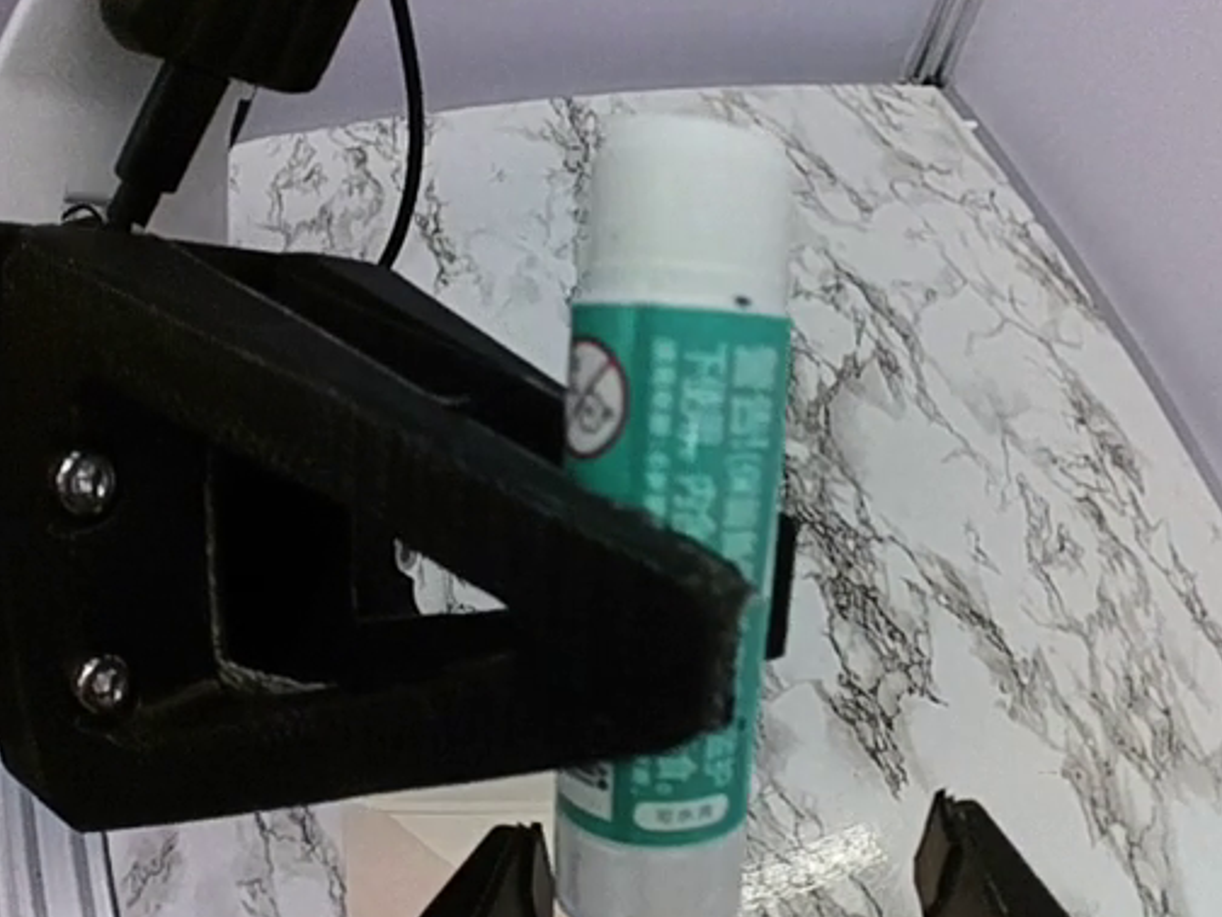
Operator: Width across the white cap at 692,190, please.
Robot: roughly 0.7 in
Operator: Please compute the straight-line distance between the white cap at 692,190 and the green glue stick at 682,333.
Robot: roughly 0.5 in
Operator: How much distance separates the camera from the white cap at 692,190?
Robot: roughly 2.6 in
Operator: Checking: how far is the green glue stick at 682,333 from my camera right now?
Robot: roughly 2.5 in
